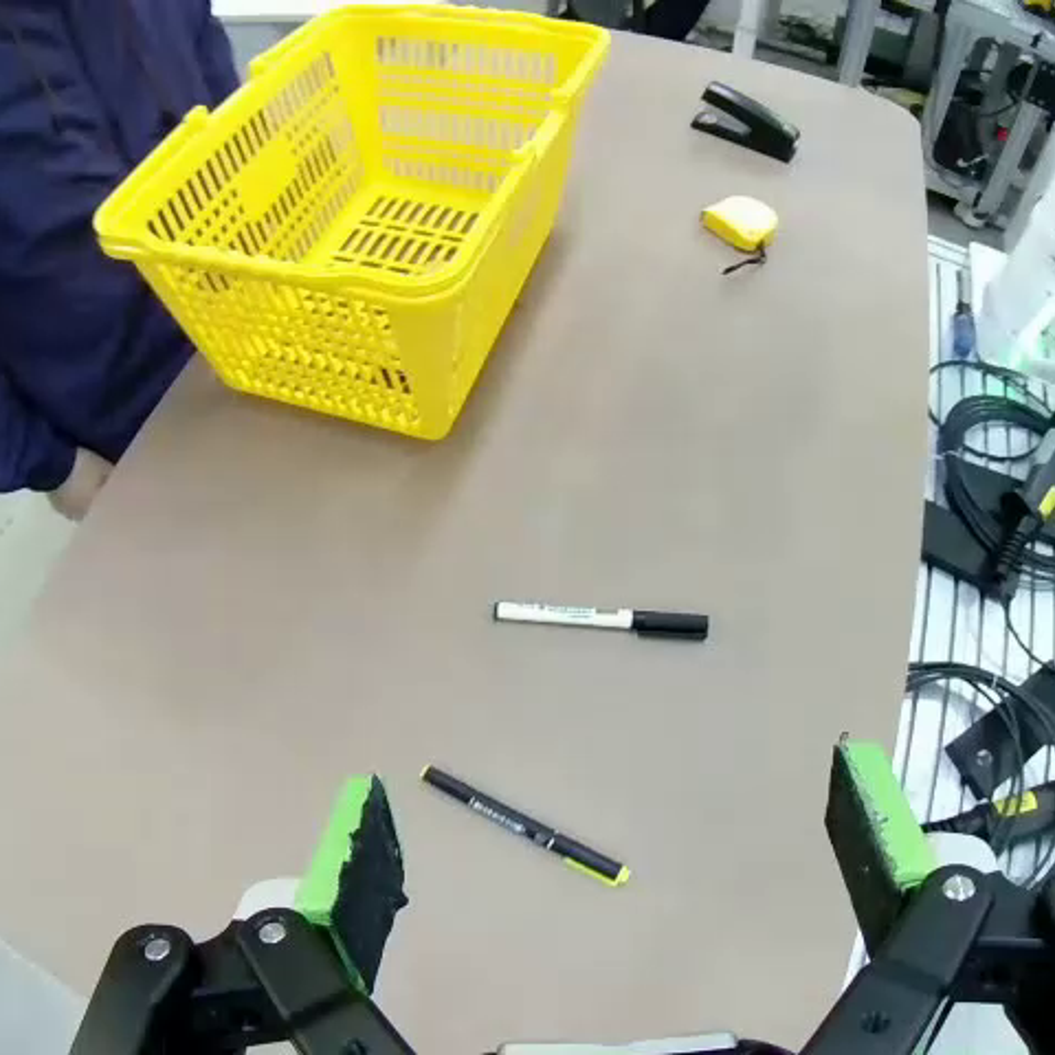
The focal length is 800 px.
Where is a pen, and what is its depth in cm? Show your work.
Position in the image: (526, 825)
Endpoints: (423, 773), (626, 880)
Apparent size = √((626 - 423)² + (880 - 773)²) = 229 px
Actual size ≈ 13.3 cm
Distance from the camera = focal length · actual size / apparent size = 800 · 13.3 / 229 = 46.5 cm
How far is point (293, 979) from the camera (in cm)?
8.5
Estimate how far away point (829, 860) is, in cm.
43.4
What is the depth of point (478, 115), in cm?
63.1
